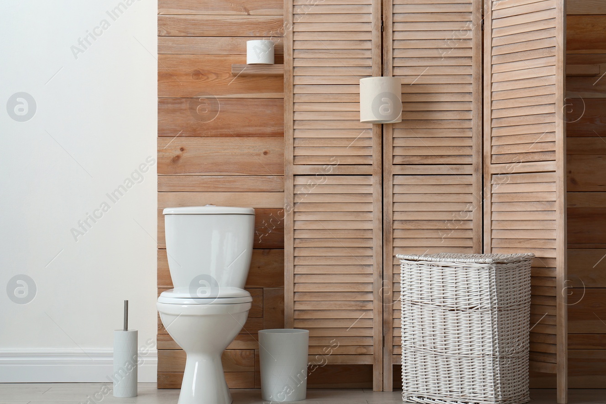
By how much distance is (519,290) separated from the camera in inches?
91.2

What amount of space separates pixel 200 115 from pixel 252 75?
29cm

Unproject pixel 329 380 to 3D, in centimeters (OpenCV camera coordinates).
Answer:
(11, 76, 261)

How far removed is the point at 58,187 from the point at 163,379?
3.22 feet

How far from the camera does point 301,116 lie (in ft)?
8.30

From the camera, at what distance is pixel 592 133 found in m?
2.64

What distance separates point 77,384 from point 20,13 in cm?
168

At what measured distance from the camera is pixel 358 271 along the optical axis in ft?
8.28

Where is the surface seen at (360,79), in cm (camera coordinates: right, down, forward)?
(24, -51, 252)

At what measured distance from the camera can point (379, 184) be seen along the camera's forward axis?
2527 millimetres

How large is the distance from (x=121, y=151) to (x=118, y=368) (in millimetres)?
956

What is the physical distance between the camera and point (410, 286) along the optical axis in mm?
2347

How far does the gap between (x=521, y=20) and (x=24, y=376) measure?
2.59m

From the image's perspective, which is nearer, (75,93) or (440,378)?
(440,378)

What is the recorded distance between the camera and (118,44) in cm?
276

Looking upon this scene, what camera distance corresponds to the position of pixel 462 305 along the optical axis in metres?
2.25

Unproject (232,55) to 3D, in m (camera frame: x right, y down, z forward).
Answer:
(-0.31, -0.64, 2.65)

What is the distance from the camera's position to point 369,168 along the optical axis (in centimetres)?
253

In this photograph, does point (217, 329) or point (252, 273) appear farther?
point (252, 273)
